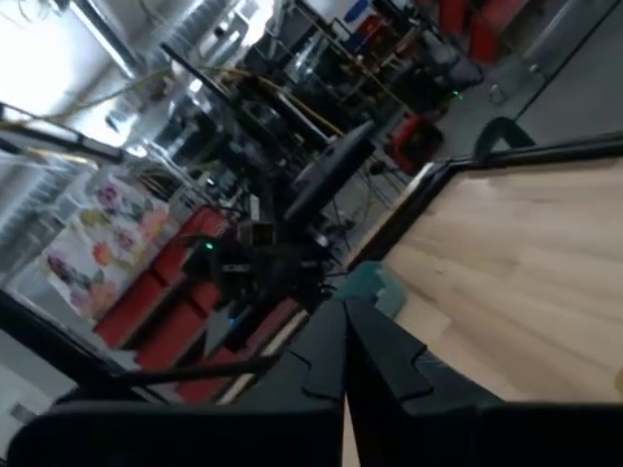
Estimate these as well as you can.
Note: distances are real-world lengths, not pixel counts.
Point x=600, y=53 and point x=251, y=334 sit about 115.6 in from each other.
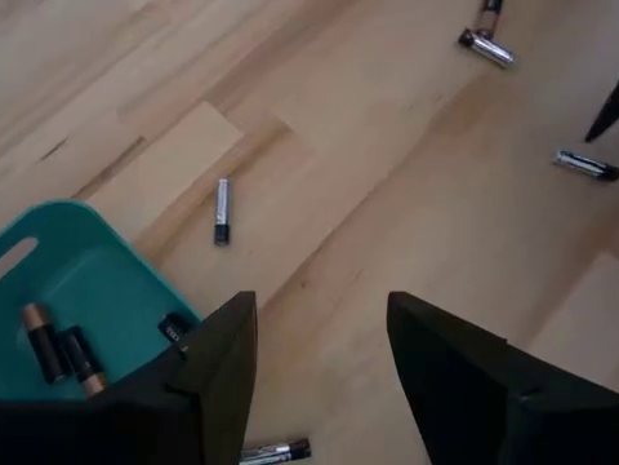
Point x=56, y=289 and point x=366, y=149 sit about 8.9 in from each other.
